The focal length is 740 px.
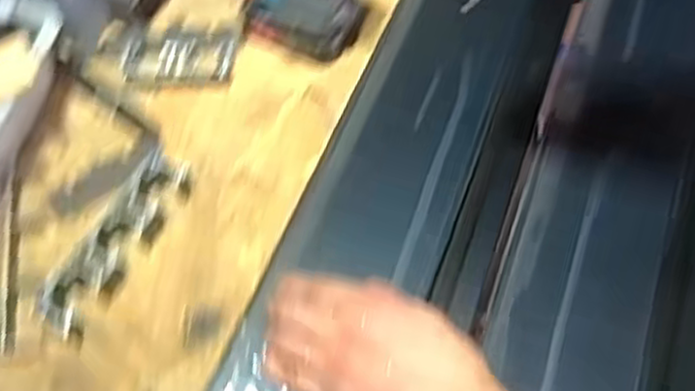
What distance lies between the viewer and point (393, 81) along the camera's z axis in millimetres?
620

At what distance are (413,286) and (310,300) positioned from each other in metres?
0.12

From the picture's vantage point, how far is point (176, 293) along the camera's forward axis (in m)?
0.53

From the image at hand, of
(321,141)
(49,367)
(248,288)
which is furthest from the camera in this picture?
(321,141)

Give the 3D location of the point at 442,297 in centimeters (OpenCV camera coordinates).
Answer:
(7.4, 7.9, 57.7)

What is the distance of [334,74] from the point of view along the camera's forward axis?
62.8 cm

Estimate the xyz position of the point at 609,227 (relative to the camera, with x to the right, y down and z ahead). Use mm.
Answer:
(212, 25, 593)

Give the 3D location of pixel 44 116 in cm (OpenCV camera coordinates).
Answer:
(-24.2, -6.4, 59.1)

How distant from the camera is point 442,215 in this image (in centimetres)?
59.7

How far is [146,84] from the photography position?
609 mm

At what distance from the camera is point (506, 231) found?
0.60m

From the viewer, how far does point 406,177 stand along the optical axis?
0.60 meters

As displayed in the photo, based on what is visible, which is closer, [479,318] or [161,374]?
[161,374]

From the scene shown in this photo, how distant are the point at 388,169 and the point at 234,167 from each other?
0.411 ft

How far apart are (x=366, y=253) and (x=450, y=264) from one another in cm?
6.9

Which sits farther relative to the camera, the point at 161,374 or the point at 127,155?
the point at 127,155

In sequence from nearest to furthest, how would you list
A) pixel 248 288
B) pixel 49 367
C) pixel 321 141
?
pixel 49 367 < pixel 248 288 < pixel 321 141

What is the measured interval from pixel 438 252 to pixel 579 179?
0.13m

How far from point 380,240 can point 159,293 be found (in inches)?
6.76

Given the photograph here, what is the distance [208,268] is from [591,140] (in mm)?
326

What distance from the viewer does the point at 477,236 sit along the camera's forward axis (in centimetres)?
60.0

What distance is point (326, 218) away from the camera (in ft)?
1.91

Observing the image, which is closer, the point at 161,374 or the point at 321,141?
the point at 161,374
